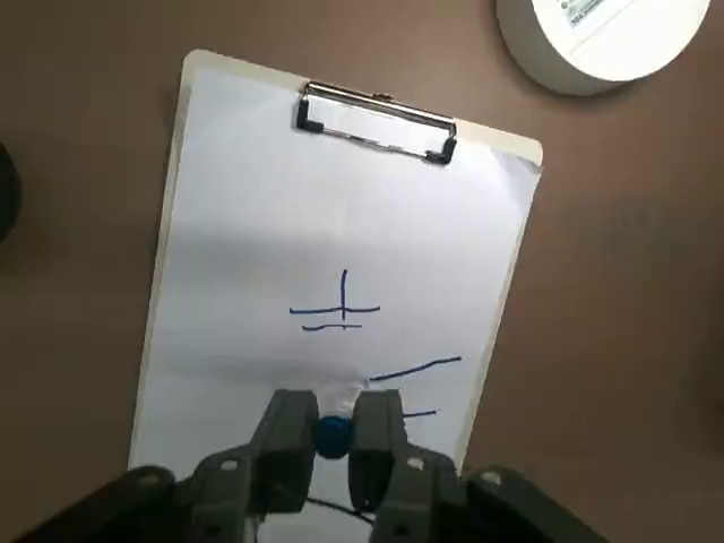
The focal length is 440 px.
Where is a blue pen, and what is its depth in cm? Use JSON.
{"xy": [333, 436], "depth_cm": 13.2}
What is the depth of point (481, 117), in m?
0.272
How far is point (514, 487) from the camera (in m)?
0.093
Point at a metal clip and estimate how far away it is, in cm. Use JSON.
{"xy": [377, 123], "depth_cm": 25.6}
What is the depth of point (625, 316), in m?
0.318
